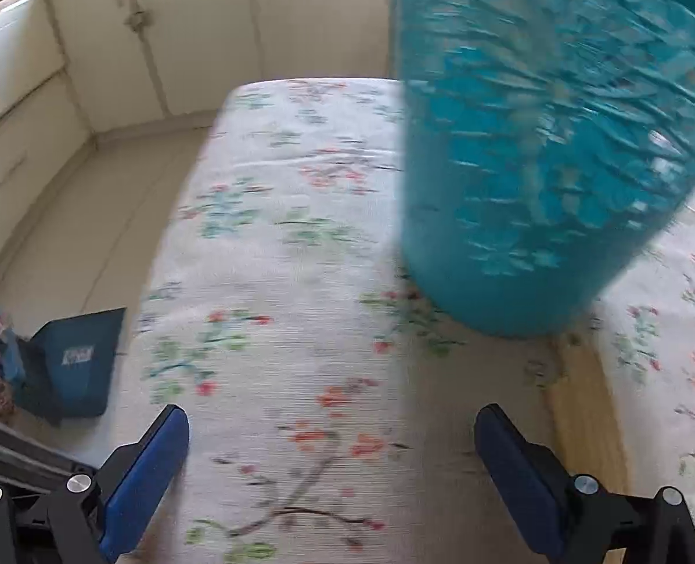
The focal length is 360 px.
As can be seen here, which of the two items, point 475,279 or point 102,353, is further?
point 102,353

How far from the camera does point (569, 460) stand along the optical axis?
10.0 cm

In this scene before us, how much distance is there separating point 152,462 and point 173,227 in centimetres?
12.4

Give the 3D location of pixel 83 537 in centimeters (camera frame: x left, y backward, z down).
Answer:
(5.0, -4.1, 4.8)

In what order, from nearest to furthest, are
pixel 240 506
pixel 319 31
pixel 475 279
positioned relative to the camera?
pixel 240 506 < pixel 475 279 < pixel 319 31

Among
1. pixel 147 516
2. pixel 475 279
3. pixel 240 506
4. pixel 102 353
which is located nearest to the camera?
pixel 147 516

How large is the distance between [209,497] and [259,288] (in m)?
0.09

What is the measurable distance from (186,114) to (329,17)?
22.61 inches

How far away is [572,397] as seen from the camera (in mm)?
115

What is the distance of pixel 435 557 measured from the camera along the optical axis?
3.31 inches

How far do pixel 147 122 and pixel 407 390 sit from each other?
1.32m

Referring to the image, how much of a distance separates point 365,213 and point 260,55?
97.7 cm

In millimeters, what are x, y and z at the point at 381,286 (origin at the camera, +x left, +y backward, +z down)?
(-14, -148, 2)

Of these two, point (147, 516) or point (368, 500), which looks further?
point (368, 500)

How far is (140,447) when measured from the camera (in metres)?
0.08

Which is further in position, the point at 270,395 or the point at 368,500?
the point at 270,395

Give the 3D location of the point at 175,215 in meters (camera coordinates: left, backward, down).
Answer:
(0.091, -0.174, -0.037)

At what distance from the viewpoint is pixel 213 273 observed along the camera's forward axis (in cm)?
15.0

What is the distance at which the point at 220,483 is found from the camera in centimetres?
9.7

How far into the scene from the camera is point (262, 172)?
19.3cm

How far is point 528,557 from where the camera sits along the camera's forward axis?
0.265 feet

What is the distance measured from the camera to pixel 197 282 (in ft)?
0.48

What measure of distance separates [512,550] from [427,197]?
0.399ft
